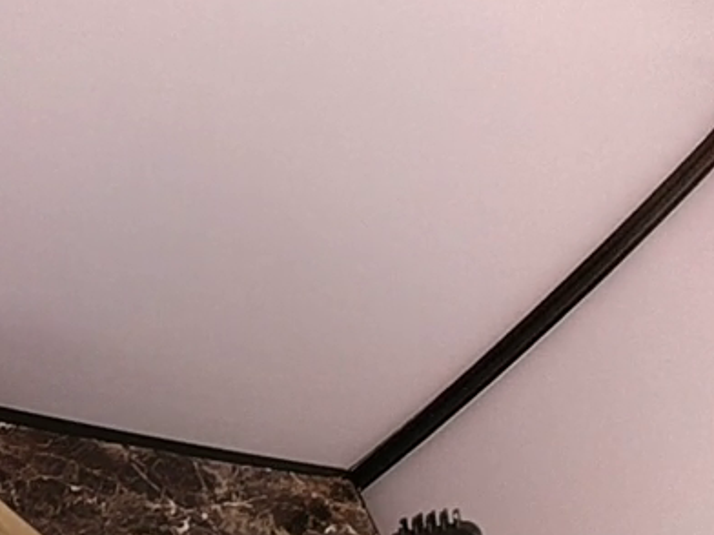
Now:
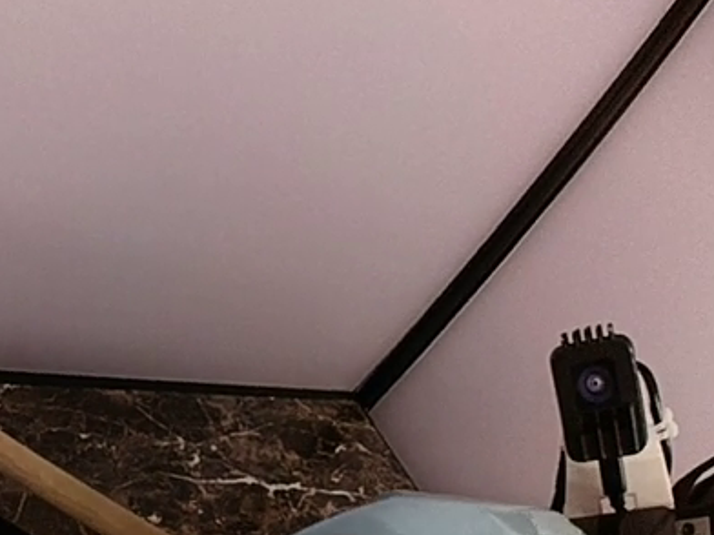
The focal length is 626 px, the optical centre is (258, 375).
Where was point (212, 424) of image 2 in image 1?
[205, 491]
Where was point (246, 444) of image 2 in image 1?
[237, 516]
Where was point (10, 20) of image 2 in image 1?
[63, 50]
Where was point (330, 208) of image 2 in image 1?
[357, 288]
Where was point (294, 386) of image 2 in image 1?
[291, 458]
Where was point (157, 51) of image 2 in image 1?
[210, 106]
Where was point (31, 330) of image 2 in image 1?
[36, 370]
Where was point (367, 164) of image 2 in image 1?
[401, 249]
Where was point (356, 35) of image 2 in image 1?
[412, 117]
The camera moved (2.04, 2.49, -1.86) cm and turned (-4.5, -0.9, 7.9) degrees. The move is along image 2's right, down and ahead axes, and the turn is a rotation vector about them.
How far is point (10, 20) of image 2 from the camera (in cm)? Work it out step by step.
Same point in image 1: (63, 50)
Lens distortion: too large to triangulate
Estimated depth ≈ 37.6 cm
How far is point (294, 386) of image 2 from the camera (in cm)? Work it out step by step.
Same point in image 1: (291, 458)
Lens distortion: small
Without the rotation = (291, 458) rotated by (4.5, 0.9, -7.9) degrees = (308, 403)
Parallax in y = 403 − 386 = 17 px
Pixels from centre = 403 − 375 = 28 px
Depth = (focal length × move down − pixels from centre × move ahead) ÷ parallax = (626 × 2.49 − 28 × (-1.86)) ÷ 17 = (1558.74 − (-52.08)) ÷ 17 = 1610.82 ÷ 17 = 94.8 cm
